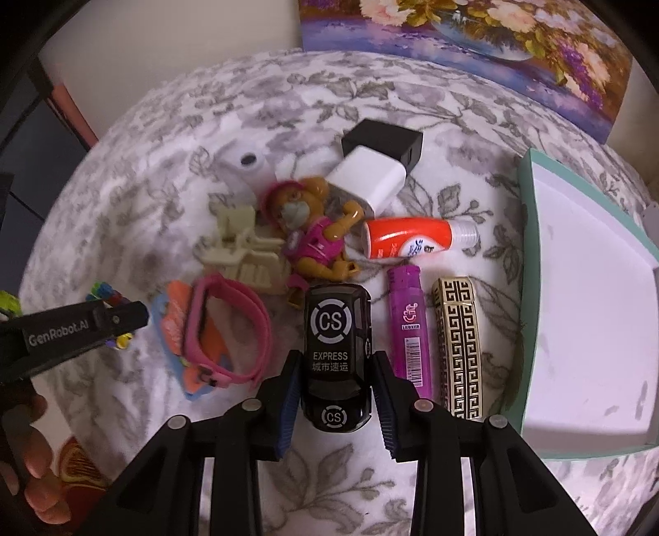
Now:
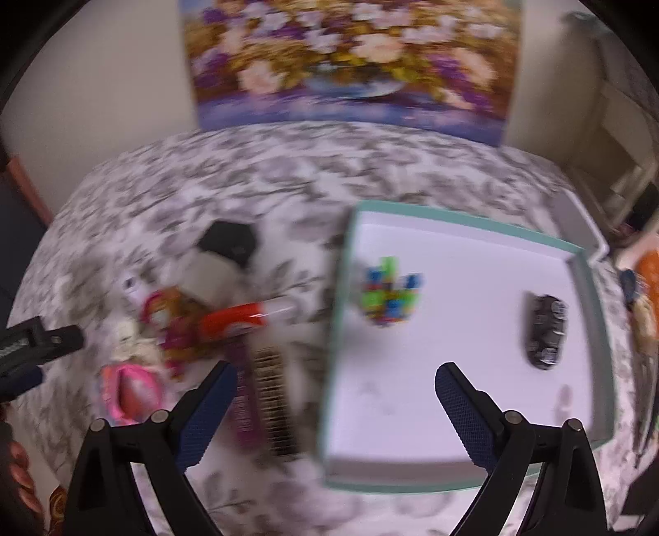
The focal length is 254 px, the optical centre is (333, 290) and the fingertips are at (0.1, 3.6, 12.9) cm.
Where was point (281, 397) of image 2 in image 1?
[473, 342]
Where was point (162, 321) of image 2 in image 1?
[295, 218]
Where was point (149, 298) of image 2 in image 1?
[275, 187]
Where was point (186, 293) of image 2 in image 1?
[334, 189]
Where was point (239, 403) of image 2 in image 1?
[411, 348]
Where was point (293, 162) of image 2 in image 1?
[436, 91]
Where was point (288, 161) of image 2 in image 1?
[429, 89]
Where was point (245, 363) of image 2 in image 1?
[419, 293]
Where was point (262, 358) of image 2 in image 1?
[454, 288]
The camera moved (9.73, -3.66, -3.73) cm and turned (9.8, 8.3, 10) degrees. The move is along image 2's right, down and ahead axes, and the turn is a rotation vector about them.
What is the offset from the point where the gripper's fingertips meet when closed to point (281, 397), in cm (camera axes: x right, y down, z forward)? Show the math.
In image 1: (473, 342)
Lens distortion: too large to triangulate
Estimated depth ≈ 16.0 cm
Right of the camera ≈ -3.6 cm
Down from the camera ≈ 7.3 cm
From the fingertips = (right, down, depth) - fingertips = (-3.6, 7.3, 16.0) - (0.1, 3.6, 12.9) = (-3.7, 3.7, 3.1) cm
If I closed now, would that point be between the fingertips? no
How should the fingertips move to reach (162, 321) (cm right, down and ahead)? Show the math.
In image 1: (295, 218)
Lens distortion: too large to triangulate
Estimated depth ≈ 17.3 cm
Right of the camera ≈ -14.1 cm
Down from the camera ≈ 2.6 cm
From the fingertips = (right, down, depth) - fingertips = (-14.1, 2.6, 17.3) - (0.1, 3.6, 12.9) = (-14.2, -1.0, 4.4) cm
If I closed now, would that point be between the fingertips? no
